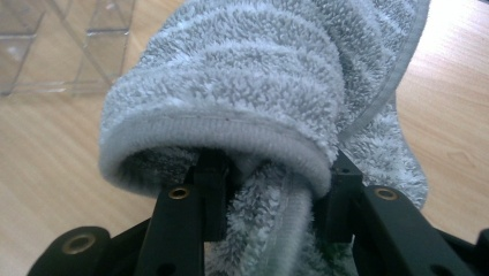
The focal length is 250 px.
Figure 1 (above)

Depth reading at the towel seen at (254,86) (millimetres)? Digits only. 65
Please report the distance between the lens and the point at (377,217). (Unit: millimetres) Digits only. 60
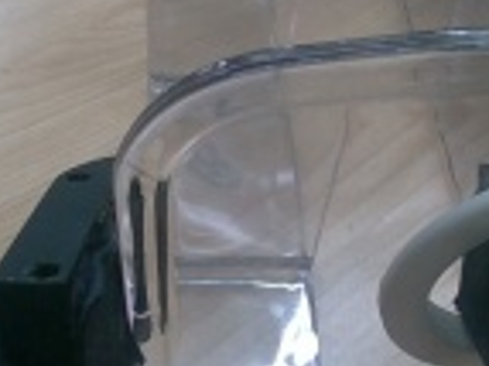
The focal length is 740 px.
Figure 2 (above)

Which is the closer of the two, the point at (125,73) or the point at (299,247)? point at (299,247)
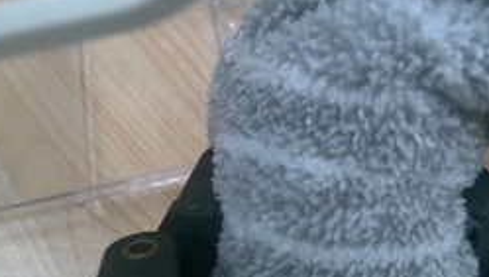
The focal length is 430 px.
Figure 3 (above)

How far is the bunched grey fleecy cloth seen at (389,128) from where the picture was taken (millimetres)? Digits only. 65
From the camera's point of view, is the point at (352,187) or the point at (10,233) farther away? point at (10,233)
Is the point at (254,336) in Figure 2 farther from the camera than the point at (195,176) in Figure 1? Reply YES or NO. YES
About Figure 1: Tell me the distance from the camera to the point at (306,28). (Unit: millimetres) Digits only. 79
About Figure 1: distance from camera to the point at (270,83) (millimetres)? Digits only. 66
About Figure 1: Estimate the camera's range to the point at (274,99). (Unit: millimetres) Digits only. 65
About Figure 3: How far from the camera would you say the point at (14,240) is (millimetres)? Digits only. 160
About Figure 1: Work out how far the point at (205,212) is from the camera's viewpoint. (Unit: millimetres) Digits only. 72
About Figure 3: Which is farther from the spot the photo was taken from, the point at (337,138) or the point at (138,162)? point at (138,162)
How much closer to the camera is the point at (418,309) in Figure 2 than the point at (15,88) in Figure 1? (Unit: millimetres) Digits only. 129
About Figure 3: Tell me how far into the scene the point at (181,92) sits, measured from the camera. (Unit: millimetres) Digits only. 171
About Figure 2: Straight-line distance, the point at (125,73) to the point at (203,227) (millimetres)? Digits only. 77
